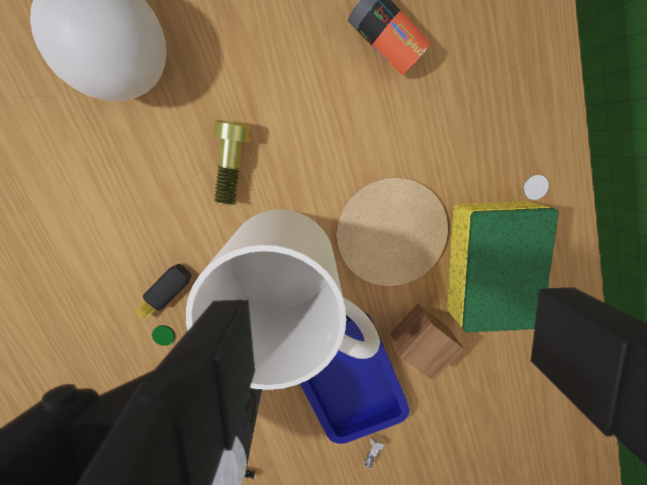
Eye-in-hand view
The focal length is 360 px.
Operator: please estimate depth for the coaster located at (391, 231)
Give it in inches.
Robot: 10.9 inches
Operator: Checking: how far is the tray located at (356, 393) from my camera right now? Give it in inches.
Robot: 12.5 inches
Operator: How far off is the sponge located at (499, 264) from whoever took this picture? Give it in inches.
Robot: 9.9 inches
